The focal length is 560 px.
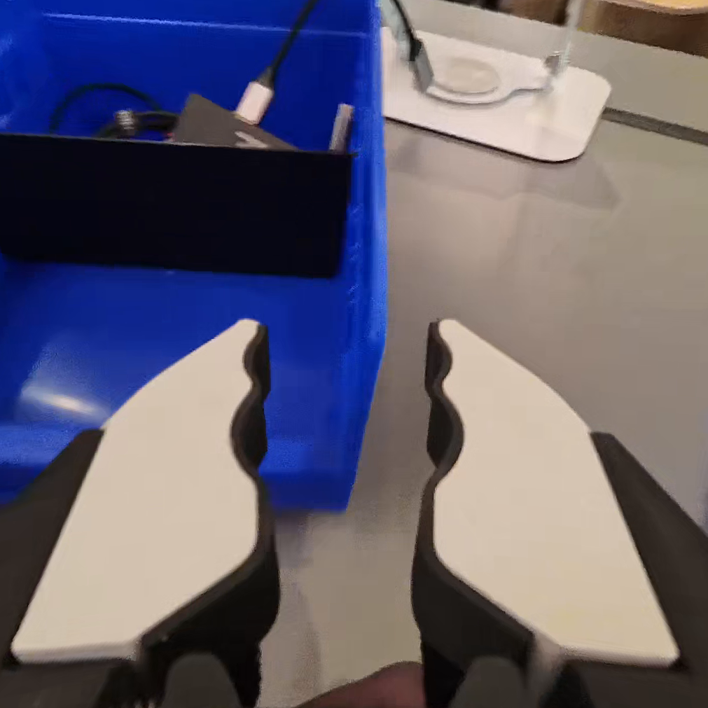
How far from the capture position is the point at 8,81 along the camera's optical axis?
317 millimetres

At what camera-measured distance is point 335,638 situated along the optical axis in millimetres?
194

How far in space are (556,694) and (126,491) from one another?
6.1cm

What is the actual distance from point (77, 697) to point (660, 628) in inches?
2.49

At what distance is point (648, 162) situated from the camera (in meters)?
0.420

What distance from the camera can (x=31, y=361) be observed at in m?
0.268

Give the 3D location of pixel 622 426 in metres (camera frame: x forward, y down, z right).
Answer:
(0.262, 0.034, 0.125)

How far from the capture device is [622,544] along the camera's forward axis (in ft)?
0.239

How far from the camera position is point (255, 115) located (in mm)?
327

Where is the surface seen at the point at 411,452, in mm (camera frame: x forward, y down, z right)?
(246, 44, 25)

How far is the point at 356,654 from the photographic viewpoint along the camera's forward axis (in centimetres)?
19.1

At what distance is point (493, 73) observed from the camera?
0.484 m

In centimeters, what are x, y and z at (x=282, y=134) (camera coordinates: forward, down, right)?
(38.2, -14.6, -4.8)

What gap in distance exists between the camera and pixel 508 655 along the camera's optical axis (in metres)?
0.065
